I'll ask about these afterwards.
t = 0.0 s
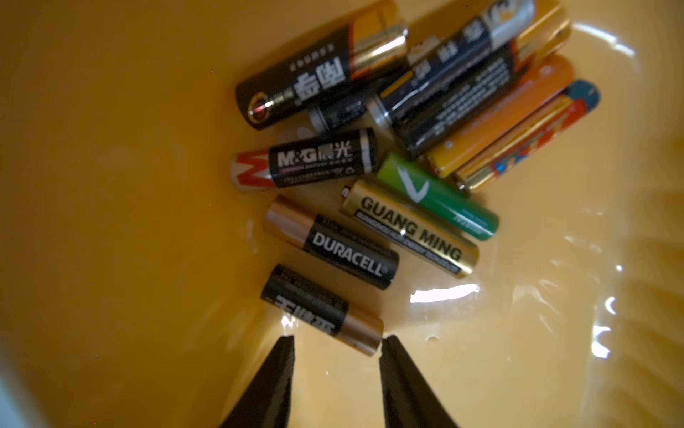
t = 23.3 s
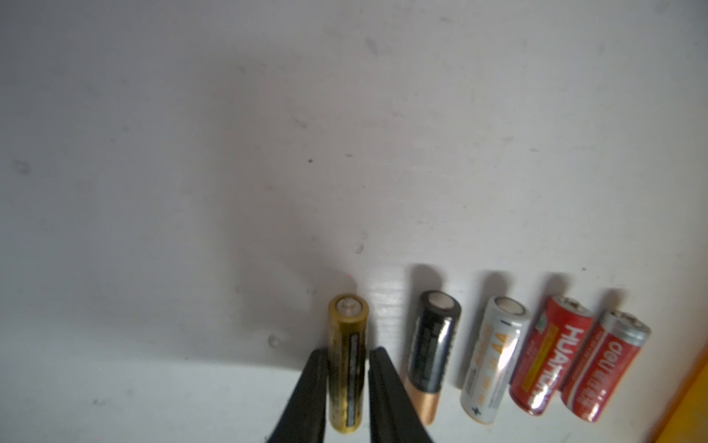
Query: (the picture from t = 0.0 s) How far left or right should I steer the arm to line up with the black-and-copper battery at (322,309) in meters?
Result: 0.006 left
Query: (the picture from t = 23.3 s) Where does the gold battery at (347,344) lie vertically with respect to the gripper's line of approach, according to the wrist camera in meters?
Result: 0.018 up
